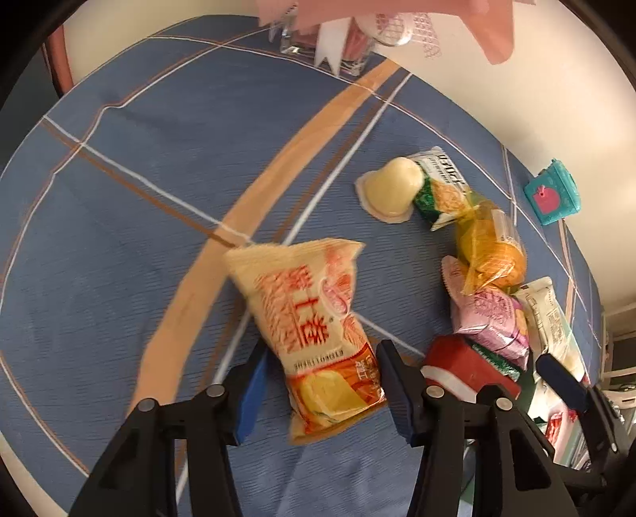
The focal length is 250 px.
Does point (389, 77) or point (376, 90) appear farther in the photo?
point (389, 77)

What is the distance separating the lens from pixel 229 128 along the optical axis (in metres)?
0.155

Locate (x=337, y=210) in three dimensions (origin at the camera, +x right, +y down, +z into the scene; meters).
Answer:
(0.010, -0.046, 0.160)

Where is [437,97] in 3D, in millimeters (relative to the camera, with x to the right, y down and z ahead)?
(173, -273, 262)

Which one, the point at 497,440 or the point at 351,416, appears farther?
the point at 351,416

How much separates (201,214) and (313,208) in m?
0.073

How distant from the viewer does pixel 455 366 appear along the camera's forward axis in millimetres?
123

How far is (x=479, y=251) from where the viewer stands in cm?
13.6

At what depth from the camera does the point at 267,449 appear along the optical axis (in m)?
0.112

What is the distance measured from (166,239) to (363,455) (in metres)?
0.182

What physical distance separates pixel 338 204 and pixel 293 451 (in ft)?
0.526

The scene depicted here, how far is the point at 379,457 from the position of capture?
0.126 meters

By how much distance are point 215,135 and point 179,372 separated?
0.544 ft

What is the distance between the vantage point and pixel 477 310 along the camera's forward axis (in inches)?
5.32

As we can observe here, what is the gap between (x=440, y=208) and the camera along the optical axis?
0.162 meters

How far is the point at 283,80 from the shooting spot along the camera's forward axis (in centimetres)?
18.5

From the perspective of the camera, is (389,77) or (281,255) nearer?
(281,255)

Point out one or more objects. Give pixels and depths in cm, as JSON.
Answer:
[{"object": "orange snack bag", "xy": [314, 338], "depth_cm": 9.9}]
